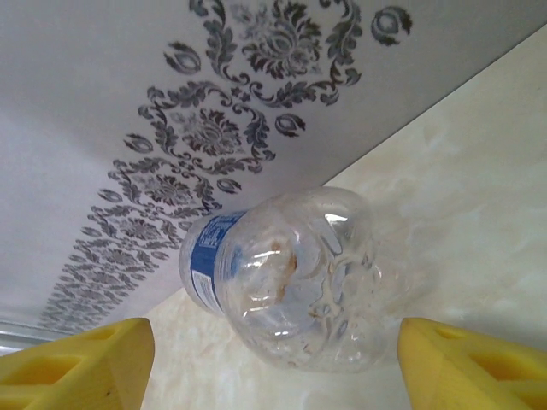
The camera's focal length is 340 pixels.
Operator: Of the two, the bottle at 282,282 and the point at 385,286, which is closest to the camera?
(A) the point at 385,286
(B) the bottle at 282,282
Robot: B
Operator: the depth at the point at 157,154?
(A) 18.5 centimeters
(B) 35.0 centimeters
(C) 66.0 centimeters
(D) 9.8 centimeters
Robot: A
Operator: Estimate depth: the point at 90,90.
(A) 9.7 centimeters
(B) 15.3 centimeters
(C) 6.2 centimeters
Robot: B
